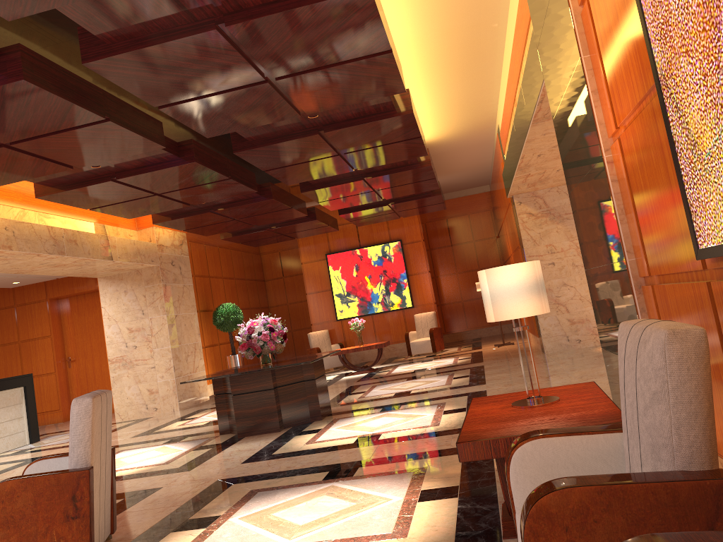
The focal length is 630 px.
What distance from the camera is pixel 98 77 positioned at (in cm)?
678

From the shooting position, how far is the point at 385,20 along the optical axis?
5.18 metres

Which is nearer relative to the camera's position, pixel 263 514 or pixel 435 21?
pixel 263 514

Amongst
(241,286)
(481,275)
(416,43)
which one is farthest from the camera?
(241,286)

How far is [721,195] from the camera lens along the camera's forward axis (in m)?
2.04

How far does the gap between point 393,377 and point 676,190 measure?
876 centimetres

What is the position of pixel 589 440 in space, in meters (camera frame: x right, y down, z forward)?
(0.82, 0.70, 2.25)

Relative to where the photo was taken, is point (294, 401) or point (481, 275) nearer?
point (481, 275)

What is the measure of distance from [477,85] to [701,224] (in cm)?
734

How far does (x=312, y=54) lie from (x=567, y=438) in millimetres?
3759

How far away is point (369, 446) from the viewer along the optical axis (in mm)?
5538

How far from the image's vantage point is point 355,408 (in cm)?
795

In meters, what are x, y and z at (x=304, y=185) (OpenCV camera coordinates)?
(-0.93, -0.98, 10.22)

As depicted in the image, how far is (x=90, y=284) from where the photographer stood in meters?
13.5

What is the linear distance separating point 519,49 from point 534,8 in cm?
181

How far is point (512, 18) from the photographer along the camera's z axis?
6740 mm

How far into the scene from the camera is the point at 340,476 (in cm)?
464

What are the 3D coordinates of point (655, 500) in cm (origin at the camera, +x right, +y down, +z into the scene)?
(77, 66, 163)

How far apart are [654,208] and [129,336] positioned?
10.8 meters

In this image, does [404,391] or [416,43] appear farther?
[404,391]

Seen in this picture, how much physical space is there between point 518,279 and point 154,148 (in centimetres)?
478

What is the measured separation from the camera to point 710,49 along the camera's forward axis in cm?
192

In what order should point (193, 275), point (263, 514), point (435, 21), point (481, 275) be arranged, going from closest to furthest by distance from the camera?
1. point (481, 275)
2. point (263, 514)
3. point (435, 21)
4. point (193, 275)
